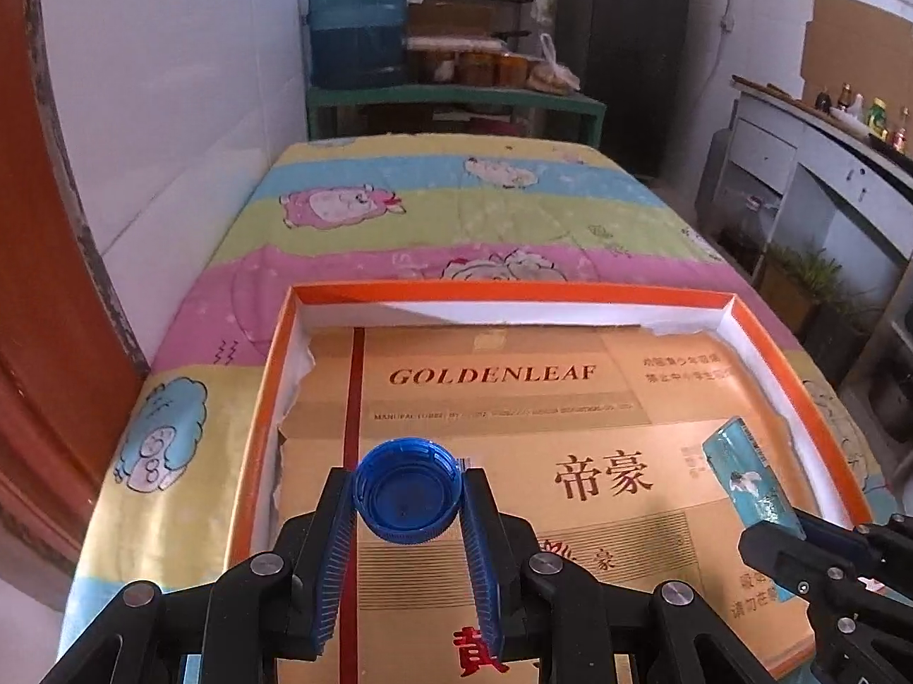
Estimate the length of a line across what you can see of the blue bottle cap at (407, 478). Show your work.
Real span ~ 3.0 cm
Opposite edges: (407, 438), (407, 544)
Span in pixels = 544 - 438 = 106 px
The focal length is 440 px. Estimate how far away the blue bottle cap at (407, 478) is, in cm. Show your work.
Depth = focal length * real span / span in pixels = 440 * 3.0 / 106 = 12.5 cm
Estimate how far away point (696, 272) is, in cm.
33.1
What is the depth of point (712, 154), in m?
1.34
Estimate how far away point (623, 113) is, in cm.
175.1
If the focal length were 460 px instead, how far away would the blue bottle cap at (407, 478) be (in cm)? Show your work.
Depth = focal length * real span / span in pixels = 460 * 3.0 / 106 = 13.0 cm
